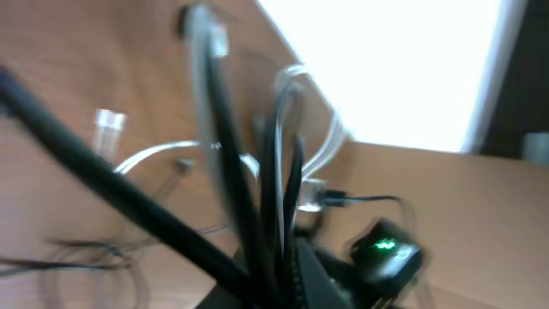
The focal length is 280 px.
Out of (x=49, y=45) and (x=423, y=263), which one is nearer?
(x=49, y=45)

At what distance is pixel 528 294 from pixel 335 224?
535 mm

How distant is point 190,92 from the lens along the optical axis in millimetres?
411

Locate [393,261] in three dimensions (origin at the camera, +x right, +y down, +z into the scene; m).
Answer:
(0.126, 0.115, 0.300)

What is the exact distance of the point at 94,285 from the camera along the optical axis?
0.337 metres

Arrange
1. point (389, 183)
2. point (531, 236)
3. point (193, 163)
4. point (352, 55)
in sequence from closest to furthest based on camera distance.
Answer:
point (193, 163)
point (352, 55)
point (531, 236)
point (389, 183)

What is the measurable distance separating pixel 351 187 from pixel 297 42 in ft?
2.005

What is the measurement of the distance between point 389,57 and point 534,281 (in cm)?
68.6

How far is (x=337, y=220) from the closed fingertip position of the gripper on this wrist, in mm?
964

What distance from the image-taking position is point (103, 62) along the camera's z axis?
307 mm

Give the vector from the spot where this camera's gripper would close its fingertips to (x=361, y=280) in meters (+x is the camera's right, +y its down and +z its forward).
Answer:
(0.097, 0.109, 0.219)

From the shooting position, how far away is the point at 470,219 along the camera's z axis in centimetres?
80.8

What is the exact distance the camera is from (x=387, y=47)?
52.4 centimetres

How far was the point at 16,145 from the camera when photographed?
0.842 feet

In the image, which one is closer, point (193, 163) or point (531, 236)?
point (193, 163)

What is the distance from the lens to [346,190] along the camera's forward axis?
1030 millimetres

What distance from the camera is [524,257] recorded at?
72.4cm

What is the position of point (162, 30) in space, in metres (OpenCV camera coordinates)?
(-0.148, -0.161, 0.359)

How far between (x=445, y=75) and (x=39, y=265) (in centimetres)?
69.9

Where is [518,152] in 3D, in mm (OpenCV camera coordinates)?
(697, -7, 795)

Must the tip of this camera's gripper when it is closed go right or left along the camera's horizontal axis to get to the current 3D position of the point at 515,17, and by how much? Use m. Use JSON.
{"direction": "right", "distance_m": 0.347}

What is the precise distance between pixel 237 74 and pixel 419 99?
0.448 m

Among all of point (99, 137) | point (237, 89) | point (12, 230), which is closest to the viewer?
point (12, 230)

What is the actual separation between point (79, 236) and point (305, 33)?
0.500 meters

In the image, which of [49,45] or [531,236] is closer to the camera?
[49,45]

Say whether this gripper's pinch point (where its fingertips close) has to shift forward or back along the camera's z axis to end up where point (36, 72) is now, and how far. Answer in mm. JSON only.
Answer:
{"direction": "forward", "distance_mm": 165}

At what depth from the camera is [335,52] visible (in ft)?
1.922
